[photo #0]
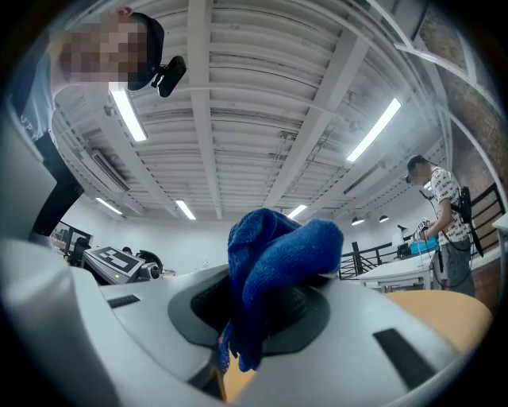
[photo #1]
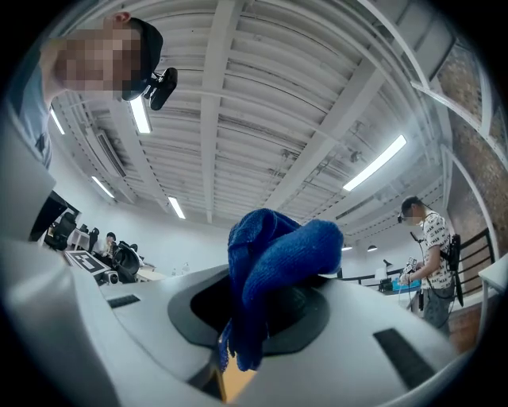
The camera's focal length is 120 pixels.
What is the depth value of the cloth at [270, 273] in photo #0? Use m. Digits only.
0.07
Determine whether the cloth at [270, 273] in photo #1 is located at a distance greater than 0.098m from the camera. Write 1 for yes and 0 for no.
0
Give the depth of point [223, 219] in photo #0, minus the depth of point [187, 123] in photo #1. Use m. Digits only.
2.48
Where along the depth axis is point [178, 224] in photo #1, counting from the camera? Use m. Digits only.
3.55
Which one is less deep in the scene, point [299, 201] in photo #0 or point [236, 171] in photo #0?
point [236, 171] in photo #0
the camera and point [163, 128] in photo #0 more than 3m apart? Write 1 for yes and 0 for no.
0
